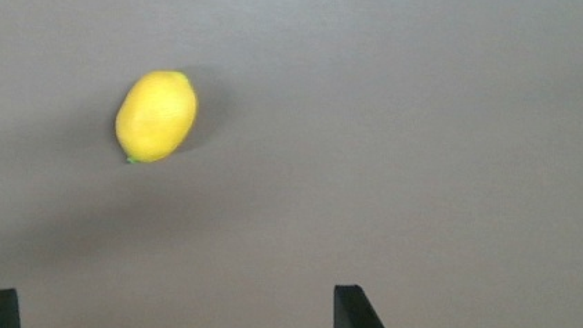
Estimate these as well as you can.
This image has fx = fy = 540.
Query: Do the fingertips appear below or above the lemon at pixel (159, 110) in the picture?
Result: Below
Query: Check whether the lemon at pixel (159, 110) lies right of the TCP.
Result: No
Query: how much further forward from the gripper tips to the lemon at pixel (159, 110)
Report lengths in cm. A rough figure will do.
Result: 29
